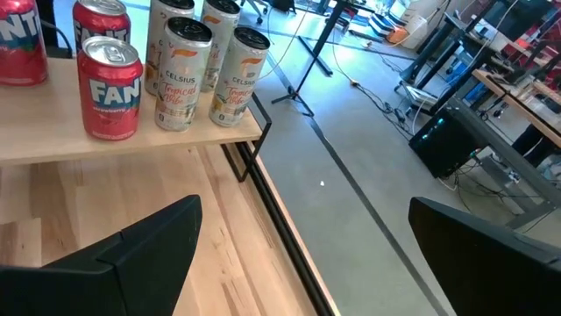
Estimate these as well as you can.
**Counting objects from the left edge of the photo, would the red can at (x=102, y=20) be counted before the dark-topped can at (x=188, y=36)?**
Yes.

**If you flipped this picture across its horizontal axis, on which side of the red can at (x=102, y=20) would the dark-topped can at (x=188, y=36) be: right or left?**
Right.

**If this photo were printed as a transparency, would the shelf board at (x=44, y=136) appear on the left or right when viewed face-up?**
Left.

